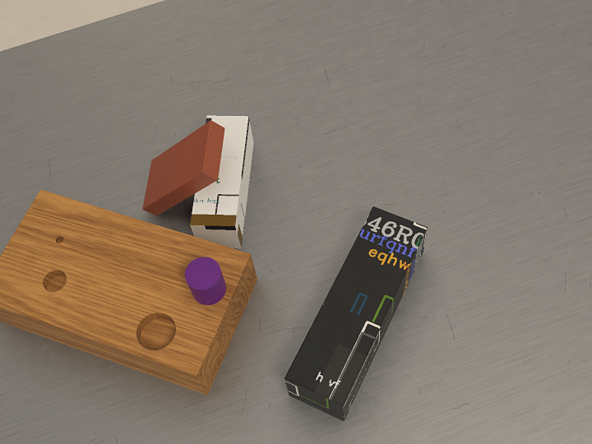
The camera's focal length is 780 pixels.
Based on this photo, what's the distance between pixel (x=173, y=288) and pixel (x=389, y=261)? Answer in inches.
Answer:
6.5
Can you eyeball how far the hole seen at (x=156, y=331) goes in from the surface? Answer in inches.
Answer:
0.5
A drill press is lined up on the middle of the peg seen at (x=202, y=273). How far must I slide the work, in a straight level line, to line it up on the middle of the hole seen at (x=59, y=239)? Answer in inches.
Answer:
5.1
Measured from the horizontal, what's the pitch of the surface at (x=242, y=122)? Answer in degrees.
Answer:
0
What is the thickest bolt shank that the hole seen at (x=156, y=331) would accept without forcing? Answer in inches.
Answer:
1.2
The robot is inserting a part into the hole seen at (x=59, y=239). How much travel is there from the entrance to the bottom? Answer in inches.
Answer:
0.2
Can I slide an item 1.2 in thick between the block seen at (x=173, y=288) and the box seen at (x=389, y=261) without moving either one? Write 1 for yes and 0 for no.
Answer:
1
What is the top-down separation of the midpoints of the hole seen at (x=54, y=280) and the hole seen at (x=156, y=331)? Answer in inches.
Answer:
3.7
